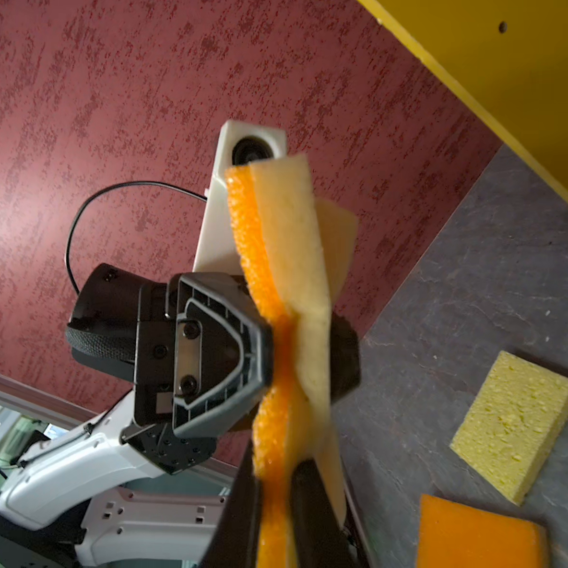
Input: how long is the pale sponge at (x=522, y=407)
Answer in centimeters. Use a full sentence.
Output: Based on the photo, the length of the pale sponge at (x=522, y=407) is estimated at 11.9 centimeters.
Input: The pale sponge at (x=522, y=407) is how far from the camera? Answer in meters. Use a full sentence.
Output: The pale sponge at (x=522, y=407) is at a depth of 0.323 meters.
